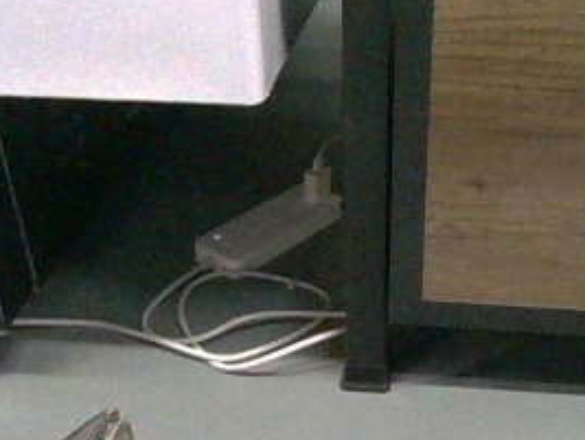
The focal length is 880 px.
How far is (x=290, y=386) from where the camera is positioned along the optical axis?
3.004ft

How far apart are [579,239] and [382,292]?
189 mm

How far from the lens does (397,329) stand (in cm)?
98.4

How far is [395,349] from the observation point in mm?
949

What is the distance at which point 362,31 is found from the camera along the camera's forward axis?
0.69 meters

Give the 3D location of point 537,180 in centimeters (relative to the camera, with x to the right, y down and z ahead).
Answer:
(20.7, -3.3, 72.1)

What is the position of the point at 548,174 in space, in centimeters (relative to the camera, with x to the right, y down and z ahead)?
(21.5, -3.9, 71.7)

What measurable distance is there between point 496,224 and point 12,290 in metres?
0.50

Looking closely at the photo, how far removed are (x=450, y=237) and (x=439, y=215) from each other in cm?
2.4

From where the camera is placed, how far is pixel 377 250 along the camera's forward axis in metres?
0.79

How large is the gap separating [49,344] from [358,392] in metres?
0.35

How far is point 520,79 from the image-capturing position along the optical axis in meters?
0.68

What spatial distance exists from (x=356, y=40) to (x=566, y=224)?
23.9 cm

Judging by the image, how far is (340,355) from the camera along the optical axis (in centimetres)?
94.7

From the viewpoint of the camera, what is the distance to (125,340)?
983 mm

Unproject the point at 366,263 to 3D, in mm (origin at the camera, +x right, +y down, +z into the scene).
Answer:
(70, 41, 801)

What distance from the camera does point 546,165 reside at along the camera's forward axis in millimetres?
713

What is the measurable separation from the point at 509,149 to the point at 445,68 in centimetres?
8.7
